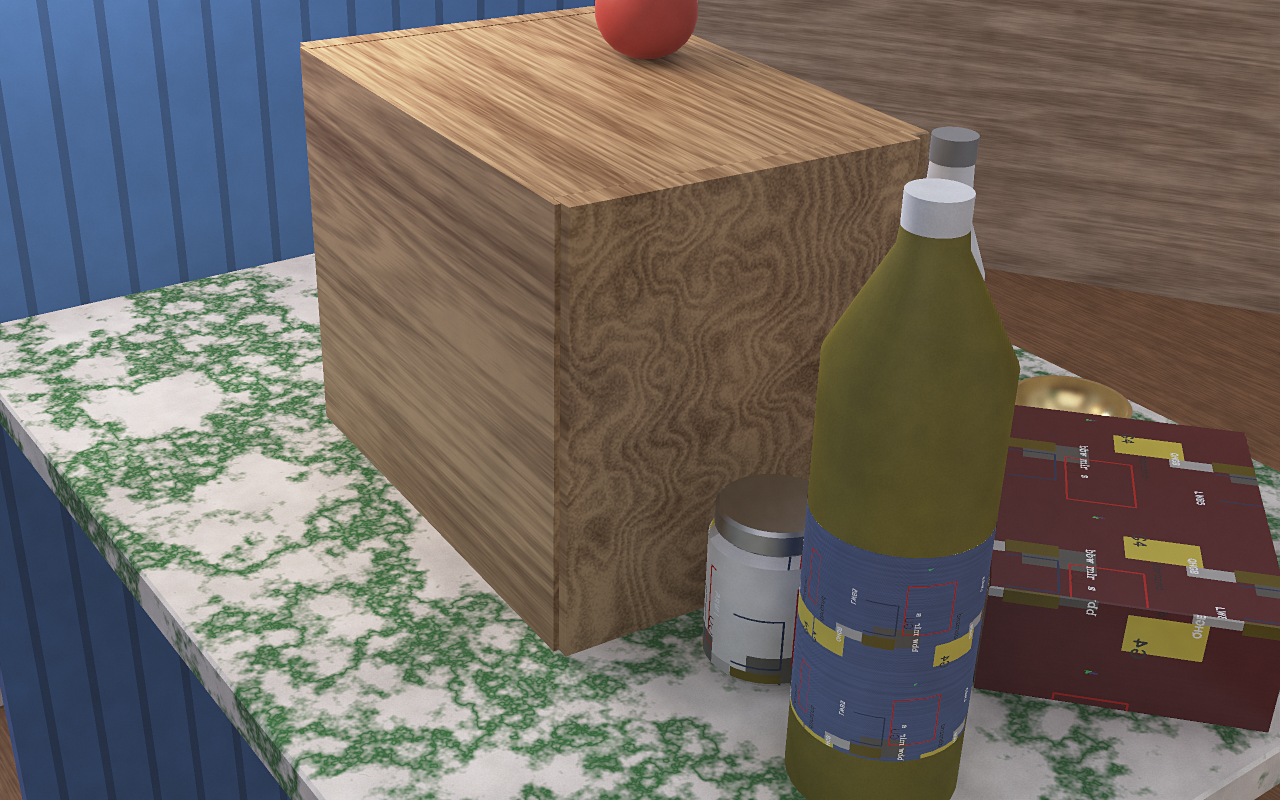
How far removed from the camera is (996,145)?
129.23 inches

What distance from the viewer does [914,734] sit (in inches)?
29.56

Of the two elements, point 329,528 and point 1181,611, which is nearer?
point 1181,611

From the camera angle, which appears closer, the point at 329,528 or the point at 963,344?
the point at 963,344

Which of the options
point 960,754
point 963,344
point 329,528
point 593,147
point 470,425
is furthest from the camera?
point 329,528

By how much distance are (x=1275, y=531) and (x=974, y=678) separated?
0.922ft

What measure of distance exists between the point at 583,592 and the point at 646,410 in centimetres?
11.0

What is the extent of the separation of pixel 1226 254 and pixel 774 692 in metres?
2.638

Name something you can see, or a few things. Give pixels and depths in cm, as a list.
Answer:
- box (1132, 571): 85.9 cm

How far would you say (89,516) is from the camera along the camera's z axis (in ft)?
3.338

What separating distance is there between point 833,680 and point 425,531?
342mm

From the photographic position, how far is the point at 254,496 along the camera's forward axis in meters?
1.032

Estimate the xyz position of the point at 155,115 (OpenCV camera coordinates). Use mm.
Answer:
(-385, -226, 1263)

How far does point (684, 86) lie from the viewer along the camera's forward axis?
0.955 meters

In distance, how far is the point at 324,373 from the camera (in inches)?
43.88

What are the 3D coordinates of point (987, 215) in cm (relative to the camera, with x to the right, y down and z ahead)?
(73.3, -38.9, 335.3)

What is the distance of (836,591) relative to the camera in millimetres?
728

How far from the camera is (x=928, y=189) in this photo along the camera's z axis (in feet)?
2.203
